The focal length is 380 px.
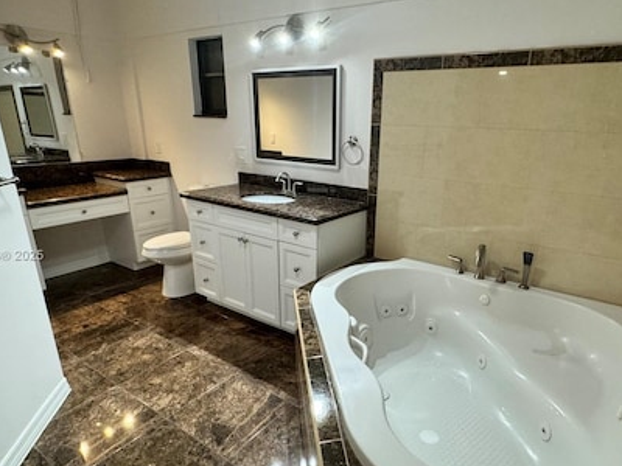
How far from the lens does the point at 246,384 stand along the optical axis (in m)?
2.09

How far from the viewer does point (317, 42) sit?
8.17 feet

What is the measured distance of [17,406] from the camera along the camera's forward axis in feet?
5.48

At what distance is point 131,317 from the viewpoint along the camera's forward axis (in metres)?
2.86

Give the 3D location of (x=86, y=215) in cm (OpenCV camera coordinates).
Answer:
(-176, -12, 320)

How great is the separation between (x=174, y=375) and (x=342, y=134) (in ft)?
5.86

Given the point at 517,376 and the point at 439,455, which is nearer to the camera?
the point at 439,455

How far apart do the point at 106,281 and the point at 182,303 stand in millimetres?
889

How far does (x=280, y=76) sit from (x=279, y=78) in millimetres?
19

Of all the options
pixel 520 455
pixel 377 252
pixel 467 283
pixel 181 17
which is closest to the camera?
pixel 520 455

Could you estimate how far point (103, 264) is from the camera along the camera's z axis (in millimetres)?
3864

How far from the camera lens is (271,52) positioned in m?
2.74

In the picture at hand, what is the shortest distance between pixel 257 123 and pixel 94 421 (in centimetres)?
214

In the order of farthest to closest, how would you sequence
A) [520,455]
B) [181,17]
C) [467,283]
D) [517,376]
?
[181,17] → [467,283] → [517,376] → [520,455]

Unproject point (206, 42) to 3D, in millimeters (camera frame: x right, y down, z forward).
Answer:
(-803, -1493, 3195)

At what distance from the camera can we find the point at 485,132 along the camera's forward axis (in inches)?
76.6

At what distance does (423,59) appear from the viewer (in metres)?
2.08

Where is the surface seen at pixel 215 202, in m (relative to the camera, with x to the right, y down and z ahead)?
(-0.63, -0.19, 2.66)

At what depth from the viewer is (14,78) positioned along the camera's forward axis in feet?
10.7

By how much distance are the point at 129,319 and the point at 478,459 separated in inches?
96.5

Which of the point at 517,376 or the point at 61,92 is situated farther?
the point at 61,92

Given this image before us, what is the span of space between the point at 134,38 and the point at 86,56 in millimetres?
433

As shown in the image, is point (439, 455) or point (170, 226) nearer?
point (439, 455)
